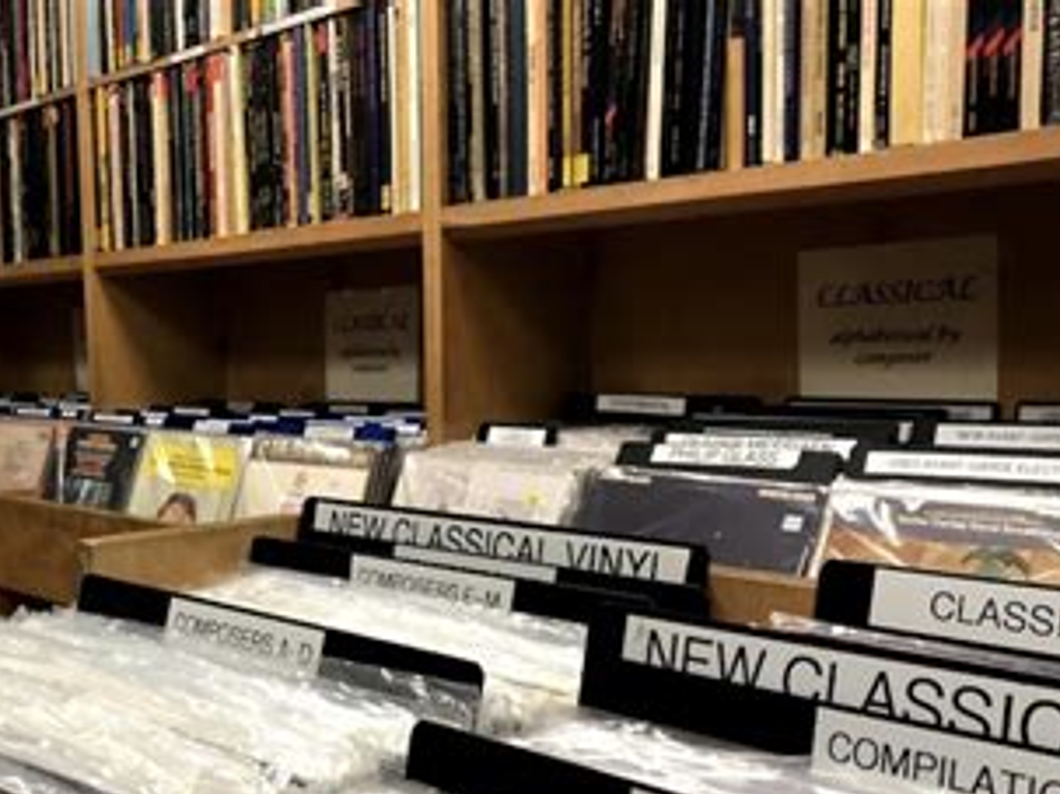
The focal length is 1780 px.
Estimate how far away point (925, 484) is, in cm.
189.7
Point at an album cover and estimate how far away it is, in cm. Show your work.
Location: (711, 515)
Opposite edges: (585, 498), (820, 533)
Size in the image = sqrt((820 - 585)^2 + (533 - 498)^2) = 238 px
Real size: about 27.1 cm
Distance from the camera = focal length * real size / size in the image = 1780 * 27.1 / 238 = 202.7 cm
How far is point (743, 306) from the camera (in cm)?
264.7
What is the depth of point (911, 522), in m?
1.881
